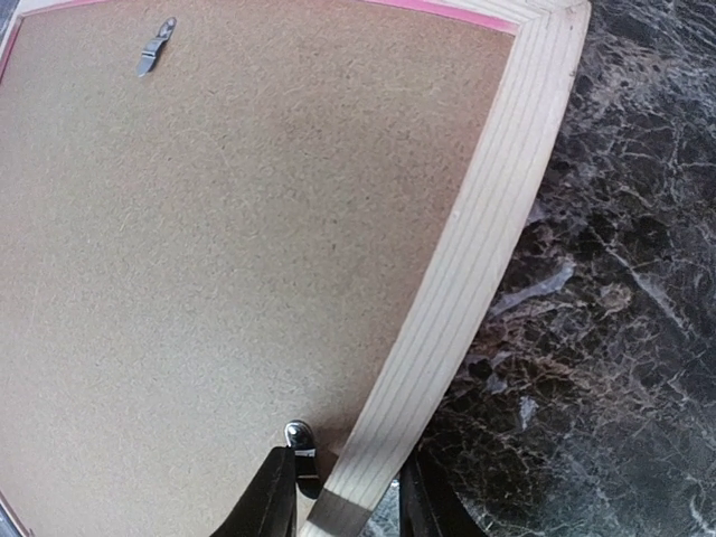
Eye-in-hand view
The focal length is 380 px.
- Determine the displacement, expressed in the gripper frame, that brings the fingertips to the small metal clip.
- left: 76mm / up: 110mm / forward: 79mm
